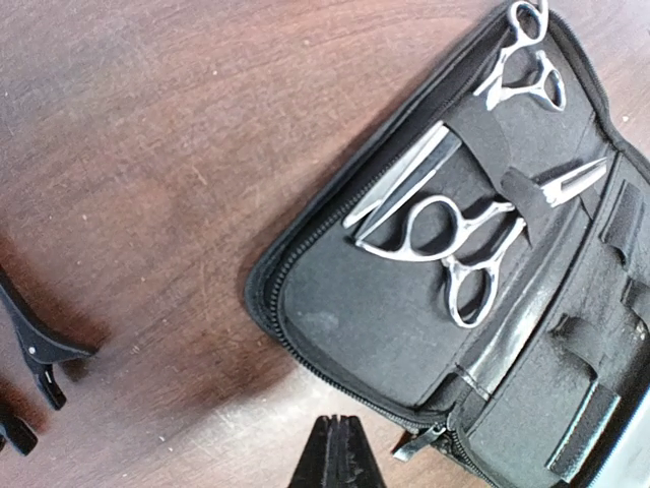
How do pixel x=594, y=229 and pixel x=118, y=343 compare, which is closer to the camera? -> pixel x=118, y=343
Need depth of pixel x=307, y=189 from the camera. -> approx. 12 centimeters
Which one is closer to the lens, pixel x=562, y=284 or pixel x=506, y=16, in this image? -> pixel x=506, y=16
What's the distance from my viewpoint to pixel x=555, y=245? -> approx. 15 centimeters
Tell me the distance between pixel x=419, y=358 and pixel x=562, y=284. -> approx. 9 centimeters
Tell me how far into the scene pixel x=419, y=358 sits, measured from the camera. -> approx. 13 centimeters
